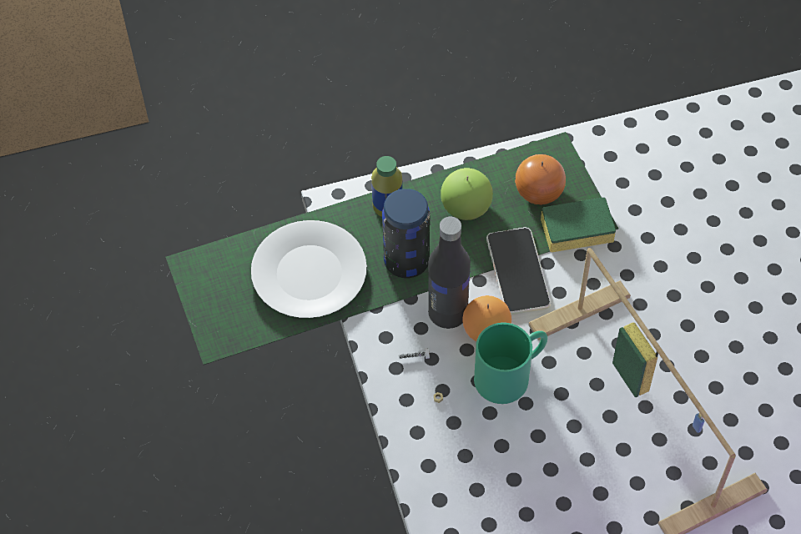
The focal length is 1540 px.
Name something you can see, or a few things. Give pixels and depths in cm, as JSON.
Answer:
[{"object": "mug", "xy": [505, 355], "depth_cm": 226.9}, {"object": "jar", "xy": [405, 233], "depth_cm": 224.0}]

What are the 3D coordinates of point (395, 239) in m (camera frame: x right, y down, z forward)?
(-0.008, -0.041, 2.260)

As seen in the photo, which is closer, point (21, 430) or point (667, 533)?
point (667, 533)

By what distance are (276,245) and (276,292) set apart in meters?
0.083

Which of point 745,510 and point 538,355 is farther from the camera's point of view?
point 538,355

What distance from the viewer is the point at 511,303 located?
2.314 metres

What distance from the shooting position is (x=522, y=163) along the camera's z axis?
7.850 feet

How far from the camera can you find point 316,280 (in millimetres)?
2345

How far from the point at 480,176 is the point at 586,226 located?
0.593 ft

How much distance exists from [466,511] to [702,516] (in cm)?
32.6

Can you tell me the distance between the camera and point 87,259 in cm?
335.6

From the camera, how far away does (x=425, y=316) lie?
7.595 feet

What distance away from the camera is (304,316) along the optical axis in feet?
7.533

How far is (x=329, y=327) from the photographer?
325.5cm

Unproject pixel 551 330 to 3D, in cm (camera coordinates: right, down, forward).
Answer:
(22.5, 9.5, 228.6)

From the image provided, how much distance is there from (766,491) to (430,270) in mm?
561

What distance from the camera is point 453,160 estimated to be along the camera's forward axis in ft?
8.107
